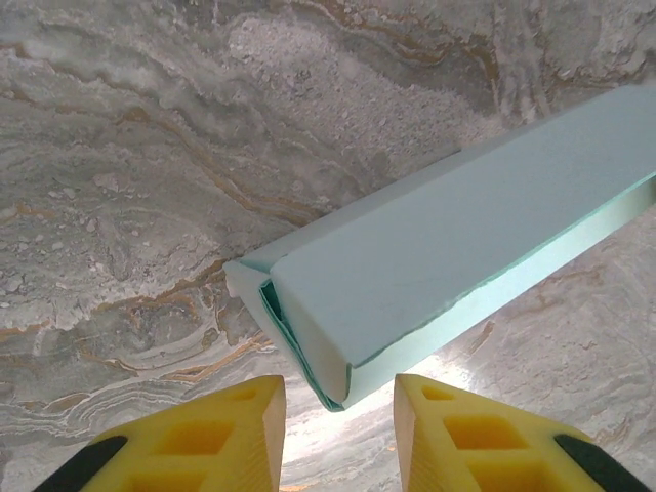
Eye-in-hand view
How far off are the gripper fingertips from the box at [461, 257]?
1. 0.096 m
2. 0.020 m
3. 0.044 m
3. 0.044 m
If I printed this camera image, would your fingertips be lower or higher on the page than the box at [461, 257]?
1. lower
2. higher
1. lower
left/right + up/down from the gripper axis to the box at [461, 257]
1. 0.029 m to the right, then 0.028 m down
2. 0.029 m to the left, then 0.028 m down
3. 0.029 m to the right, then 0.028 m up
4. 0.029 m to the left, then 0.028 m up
3. 0.029 m to the right, then 0.028 m up
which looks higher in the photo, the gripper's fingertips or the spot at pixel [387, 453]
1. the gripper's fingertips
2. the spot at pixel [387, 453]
1. the gripper's fingertips
